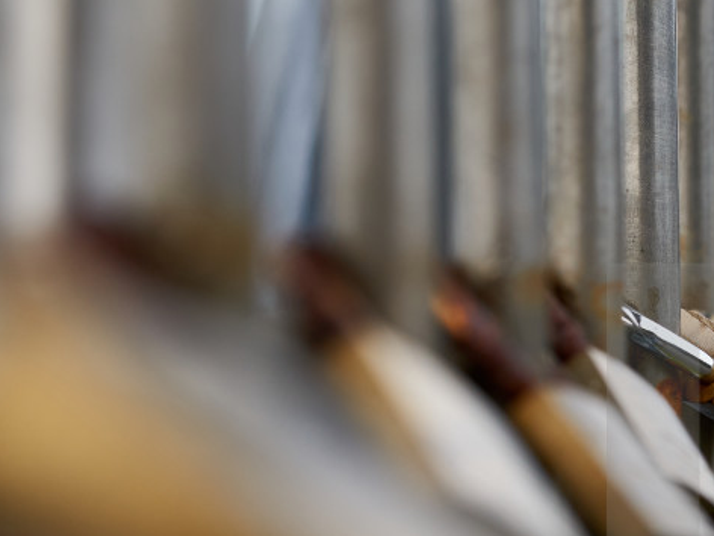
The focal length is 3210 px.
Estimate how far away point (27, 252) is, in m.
0.388
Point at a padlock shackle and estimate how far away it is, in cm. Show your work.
Position in the image: (481, 341)
Endpoints: (440, 283), (518, 398)
Apparent size = √((518 − 440)² + (398 − 283)²) = 139 px
Real size ≈ 2.2 cm
Distance = focal length × real size ÷ apparent size = 3210 × 2.2 ÷ 139 = 50.8 cm
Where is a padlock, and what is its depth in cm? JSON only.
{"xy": [436, 418], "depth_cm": 44.4}
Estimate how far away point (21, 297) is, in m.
0.380
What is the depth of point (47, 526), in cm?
36.5
